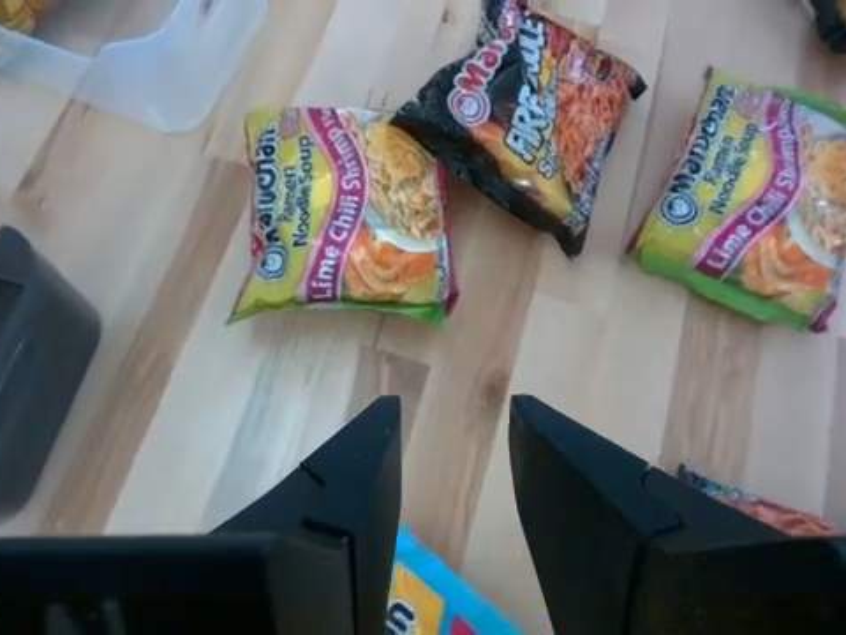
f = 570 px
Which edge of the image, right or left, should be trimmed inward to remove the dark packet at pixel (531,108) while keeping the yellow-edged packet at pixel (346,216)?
Right
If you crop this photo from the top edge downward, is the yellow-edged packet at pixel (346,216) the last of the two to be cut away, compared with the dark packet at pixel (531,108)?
Yes
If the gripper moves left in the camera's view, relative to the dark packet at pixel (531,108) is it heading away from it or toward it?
Away from it
